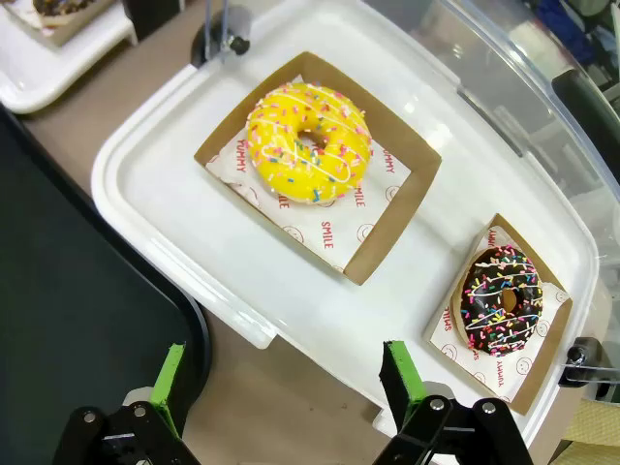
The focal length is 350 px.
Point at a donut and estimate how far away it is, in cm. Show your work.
Position in the image: (308, 174)
Edges: (247, 143), (369, 143)
Size in pixels = 369 − 247 = 122 px
Physical size ≈ 8.7 cm
Distance = focal length × physical size ÷ size in pixels = 350 × 8.7 ÷ 122 = 25.0 cm
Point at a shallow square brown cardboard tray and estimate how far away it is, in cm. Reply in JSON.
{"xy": [390, 131], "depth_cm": 27.1}
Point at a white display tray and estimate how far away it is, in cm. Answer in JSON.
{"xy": [188, 223], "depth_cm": 23.7}
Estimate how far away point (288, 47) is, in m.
0.283
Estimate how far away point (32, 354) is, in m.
0.198
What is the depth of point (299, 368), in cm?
24.7
